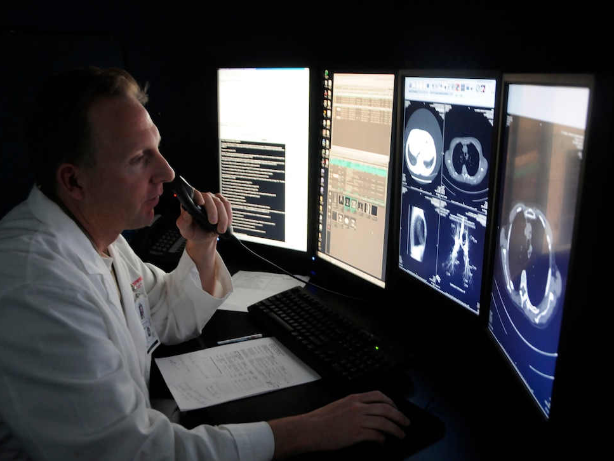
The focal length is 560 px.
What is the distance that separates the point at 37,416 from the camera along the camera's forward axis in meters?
0.84

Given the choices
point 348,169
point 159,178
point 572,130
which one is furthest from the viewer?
point 348,169

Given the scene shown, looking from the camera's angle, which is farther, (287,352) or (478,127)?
(287,352)

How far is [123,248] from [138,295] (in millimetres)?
132

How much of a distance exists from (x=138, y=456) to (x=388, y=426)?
0.42 meters

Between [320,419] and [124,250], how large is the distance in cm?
69

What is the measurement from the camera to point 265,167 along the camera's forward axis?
5.70 ft

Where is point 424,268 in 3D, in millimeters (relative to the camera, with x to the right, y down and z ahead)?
(276, 88, 1311)

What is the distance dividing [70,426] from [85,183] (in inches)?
17.8

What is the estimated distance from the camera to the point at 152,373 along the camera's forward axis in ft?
3.95

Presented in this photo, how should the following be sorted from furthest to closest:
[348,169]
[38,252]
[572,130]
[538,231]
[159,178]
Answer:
[348,169] > [159,178] > [38,252] > [538,231] > [572,130]

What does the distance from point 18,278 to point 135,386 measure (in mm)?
254

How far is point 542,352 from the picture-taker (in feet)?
2.57

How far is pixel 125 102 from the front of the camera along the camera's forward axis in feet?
3.56

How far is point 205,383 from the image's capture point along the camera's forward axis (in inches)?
44.9

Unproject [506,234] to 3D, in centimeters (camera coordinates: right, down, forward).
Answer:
(34, 1, 94)

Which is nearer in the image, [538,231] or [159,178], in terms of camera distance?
[538,231]

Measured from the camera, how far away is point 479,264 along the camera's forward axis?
1.10 meters

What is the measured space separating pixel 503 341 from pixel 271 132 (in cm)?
98

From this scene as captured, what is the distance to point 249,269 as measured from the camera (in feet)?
5.95

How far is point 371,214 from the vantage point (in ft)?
4.74

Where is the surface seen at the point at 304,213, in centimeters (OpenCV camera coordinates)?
(-1, -5, 169)

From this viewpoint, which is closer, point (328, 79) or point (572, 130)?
point (572, 130)
